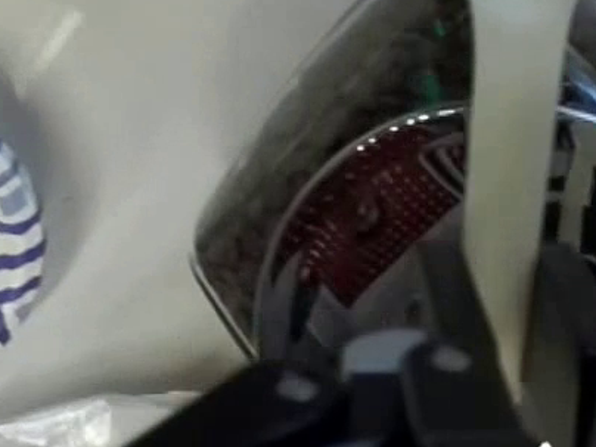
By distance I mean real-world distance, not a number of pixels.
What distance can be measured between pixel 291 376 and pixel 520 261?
0.06 meters

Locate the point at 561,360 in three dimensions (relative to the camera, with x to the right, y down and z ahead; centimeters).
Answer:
(3.6, 1.9, 14.7)

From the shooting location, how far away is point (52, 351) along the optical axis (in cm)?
44.4

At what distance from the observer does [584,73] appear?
10.82 inches

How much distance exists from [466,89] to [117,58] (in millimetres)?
130

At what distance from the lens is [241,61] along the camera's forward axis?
38.1cm

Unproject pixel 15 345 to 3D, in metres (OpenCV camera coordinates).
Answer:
(-0.113, 0.049, 0.434)

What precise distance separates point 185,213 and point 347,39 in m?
0.11

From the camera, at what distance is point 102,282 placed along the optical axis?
1.405 feet

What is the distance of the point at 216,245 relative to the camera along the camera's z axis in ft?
1.10

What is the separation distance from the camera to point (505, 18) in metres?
0.16

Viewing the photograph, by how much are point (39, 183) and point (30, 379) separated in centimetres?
10.3

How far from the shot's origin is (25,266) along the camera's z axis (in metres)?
0.36

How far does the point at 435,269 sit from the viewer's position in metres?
0.16

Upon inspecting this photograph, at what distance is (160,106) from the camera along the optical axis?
1.252ft

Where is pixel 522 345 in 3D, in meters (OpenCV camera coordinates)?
(0.035, 0.019, 0.168)
